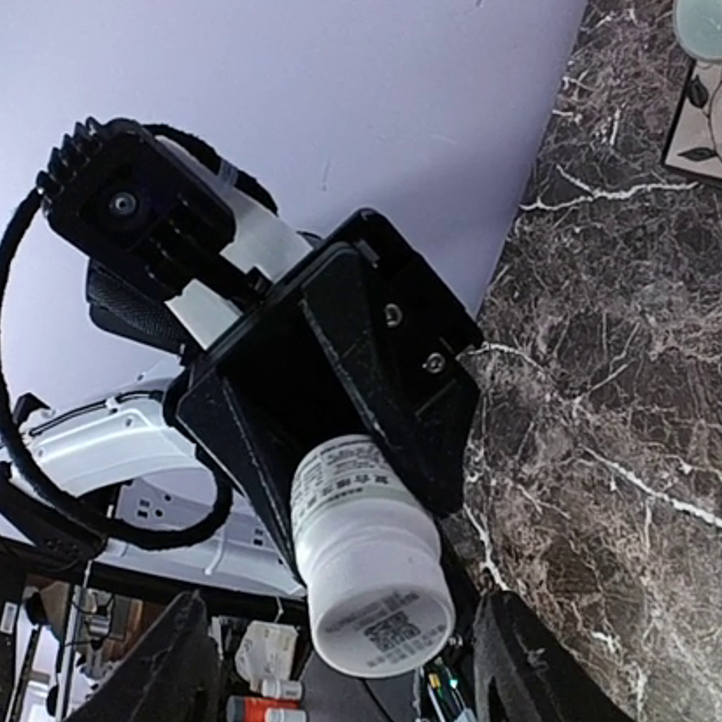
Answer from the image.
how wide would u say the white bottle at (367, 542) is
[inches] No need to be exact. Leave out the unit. 1
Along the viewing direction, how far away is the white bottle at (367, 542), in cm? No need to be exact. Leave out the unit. 10
